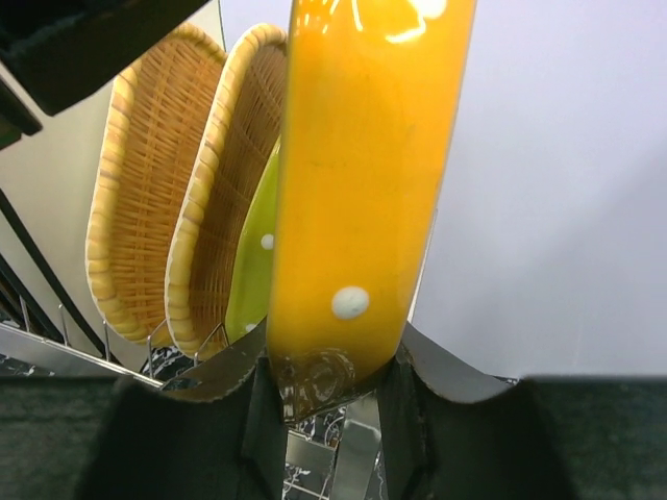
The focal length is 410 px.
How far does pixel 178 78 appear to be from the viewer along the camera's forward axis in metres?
0.246

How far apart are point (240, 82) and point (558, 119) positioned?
39.9 cm

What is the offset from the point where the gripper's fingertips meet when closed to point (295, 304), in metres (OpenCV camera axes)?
(-0.007, -0.009, -0.066)

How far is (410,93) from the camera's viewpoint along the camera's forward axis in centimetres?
6.5

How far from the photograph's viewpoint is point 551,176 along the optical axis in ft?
1.616

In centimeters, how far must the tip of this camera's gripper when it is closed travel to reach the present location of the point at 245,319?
7.4

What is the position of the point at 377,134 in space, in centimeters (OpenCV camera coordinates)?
(0.7, -2.0, 6.8)

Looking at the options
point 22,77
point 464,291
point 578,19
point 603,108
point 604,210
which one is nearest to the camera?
point 22,77

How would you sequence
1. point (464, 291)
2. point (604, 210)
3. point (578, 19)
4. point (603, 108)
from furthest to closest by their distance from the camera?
point (464, 291) → point (604, 210) → point (603, 108) → point (578, 19)

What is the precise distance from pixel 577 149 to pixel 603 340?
333 millimetres

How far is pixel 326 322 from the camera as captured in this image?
0.086m

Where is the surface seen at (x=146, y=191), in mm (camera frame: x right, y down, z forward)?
(-111, -37, 235)

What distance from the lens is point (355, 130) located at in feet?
0.221

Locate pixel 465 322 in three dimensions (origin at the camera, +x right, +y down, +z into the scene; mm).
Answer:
(201, 107, 642)

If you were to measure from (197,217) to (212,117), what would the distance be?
0.048 meters

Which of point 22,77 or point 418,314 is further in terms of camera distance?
point 418,314

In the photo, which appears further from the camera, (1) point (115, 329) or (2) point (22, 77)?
(1) point (115, 329)

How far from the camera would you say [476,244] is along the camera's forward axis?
21.98 inches

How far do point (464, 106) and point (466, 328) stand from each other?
348 millimetres

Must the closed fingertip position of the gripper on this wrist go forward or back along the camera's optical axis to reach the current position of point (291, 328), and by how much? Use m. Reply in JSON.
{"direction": "back", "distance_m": 0.063}

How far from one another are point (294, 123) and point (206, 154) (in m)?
0.131

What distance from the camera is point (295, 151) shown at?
69mm

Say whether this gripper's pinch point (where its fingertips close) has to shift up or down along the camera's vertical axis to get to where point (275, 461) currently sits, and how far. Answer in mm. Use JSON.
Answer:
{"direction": "down", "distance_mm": 23}

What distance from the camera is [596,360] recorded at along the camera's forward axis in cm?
66.0

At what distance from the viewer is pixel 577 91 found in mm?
438

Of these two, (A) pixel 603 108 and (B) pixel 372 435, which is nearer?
(B) pixel 372 435
